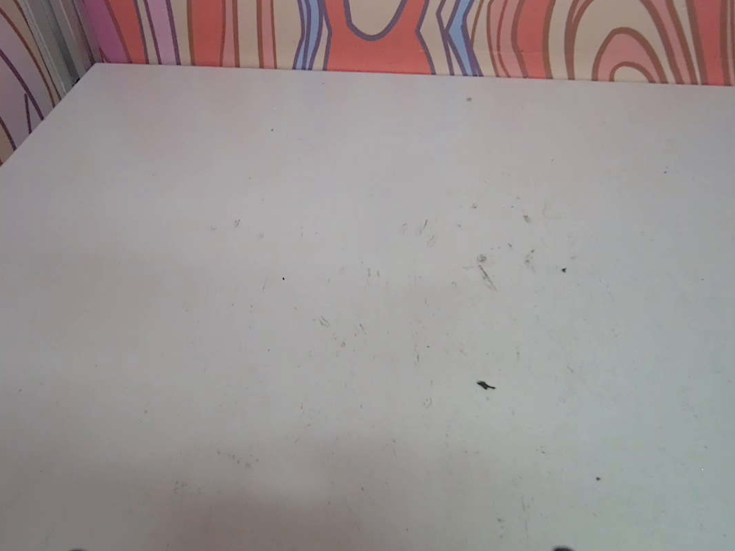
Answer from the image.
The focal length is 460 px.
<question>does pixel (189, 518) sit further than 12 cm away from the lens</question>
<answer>yep</answer>
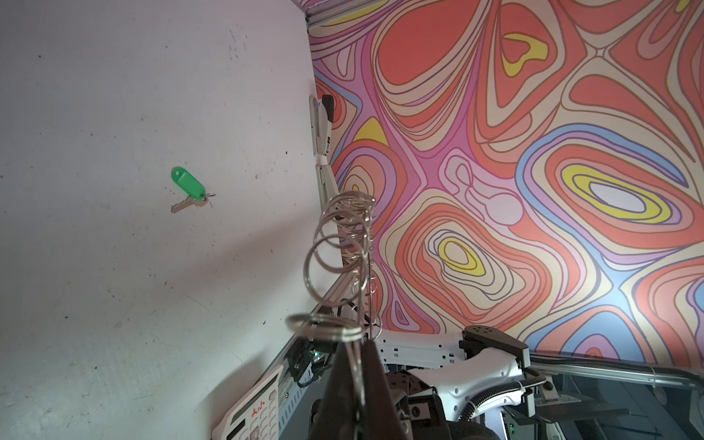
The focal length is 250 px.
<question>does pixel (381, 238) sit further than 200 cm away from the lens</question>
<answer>nope</answer>
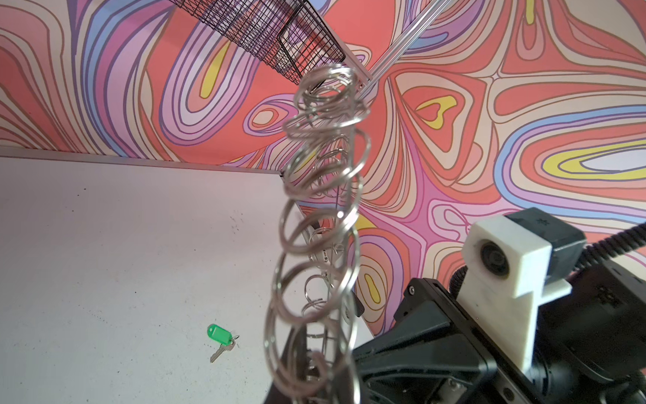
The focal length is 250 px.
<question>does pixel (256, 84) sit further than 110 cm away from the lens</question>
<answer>nope</answer>
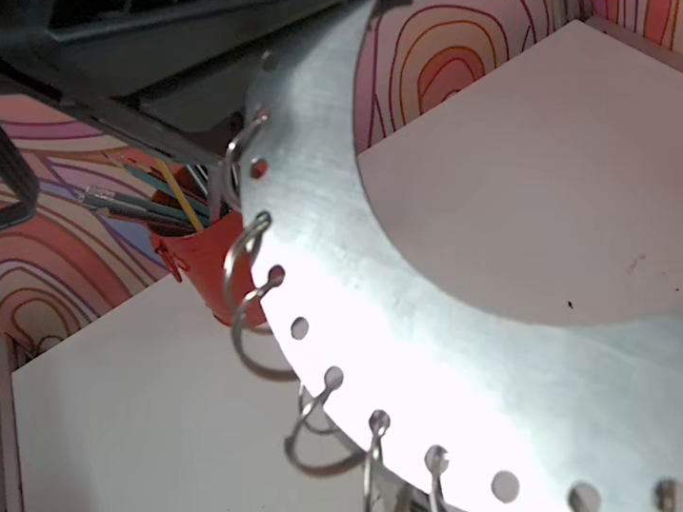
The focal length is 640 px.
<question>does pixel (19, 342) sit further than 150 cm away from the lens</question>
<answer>nope</answer>
